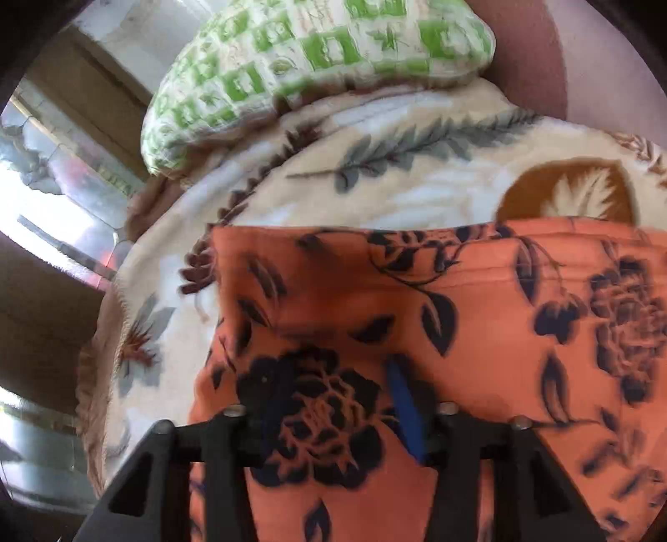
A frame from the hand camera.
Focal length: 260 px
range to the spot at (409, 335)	10.7 centimeters
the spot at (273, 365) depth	10.7 centimeters
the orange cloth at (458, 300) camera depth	10.1 centimeters
